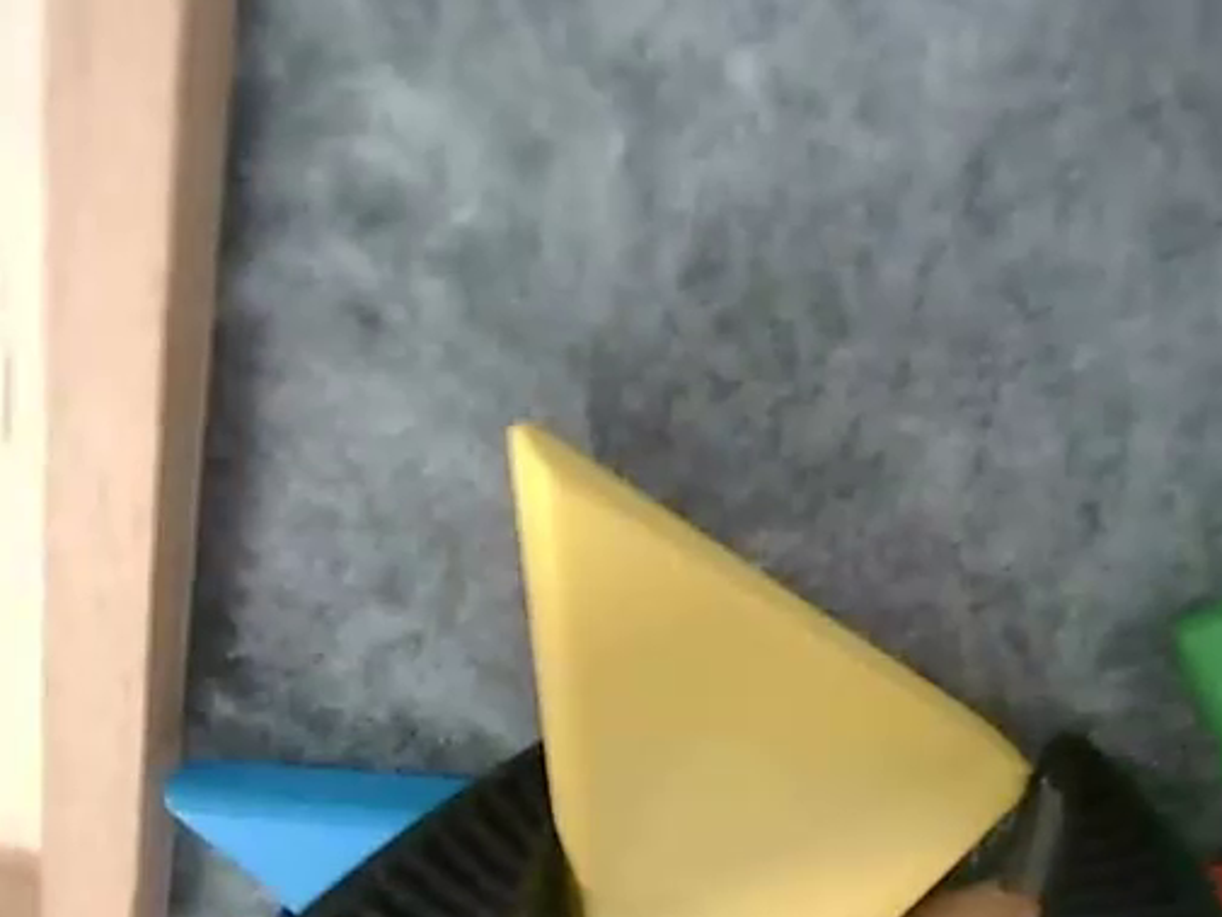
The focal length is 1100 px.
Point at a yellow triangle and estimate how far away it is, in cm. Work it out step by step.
Position in the image: (765, 787)
Edges: (553, 796), (1002, 739)
Size in the image = sqrt((1002 - 553)**2 + (796 - 739)**2) = 453 px
True size ~ 4.4 cm
Depth = focal length * true size / size in the image = 1100 * 4.4 / 453 = 10.7 cm
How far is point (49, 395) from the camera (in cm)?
9.0
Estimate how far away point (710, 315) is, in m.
0.094
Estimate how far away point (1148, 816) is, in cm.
10.2
